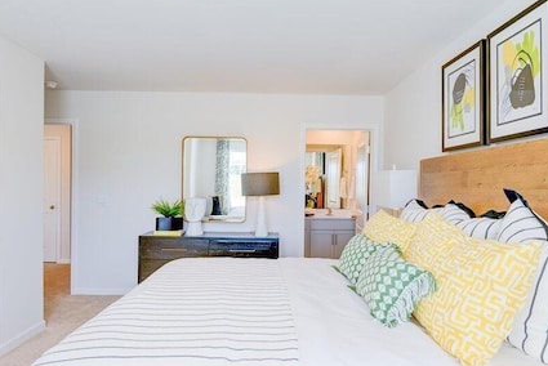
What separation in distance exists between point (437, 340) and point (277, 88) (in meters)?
3.25

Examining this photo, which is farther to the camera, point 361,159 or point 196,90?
point 361,159

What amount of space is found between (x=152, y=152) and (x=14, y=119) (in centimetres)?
158

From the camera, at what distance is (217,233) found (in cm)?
429

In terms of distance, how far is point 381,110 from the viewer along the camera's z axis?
4.43m

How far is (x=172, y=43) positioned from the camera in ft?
9.19

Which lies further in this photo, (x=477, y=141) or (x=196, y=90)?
(x=196, y=90)

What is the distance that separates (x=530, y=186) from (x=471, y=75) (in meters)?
0.97

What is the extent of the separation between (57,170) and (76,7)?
428 centimetres

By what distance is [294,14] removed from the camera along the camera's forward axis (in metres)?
2.31

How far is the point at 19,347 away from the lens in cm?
295

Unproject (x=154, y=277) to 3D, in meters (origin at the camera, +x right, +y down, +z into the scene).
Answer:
(-0.69, 0.54, 2.16)

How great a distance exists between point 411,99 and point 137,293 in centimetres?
290

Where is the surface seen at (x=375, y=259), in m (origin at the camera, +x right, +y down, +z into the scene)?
(0.47, 0.35, 1.77)

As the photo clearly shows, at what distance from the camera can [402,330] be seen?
1.40 meters

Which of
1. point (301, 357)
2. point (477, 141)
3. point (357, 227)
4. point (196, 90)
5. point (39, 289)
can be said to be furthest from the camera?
point (357, 227)

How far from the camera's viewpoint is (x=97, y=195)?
4.36m

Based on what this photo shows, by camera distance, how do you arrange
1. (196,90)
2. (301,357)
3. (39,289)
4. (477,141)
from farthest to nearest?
(196,90) → (39,289) → (477,141) → (301,357)

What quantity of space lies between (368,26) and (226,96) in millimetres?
2220

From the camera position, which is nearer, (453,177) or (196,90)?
(453,177)

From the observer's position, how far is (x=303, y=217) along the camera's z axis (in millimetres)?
4433

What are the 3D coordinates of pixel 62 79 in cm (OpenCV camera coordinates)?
(-214, -105, 380)

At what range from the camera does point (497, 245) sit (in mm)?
1336
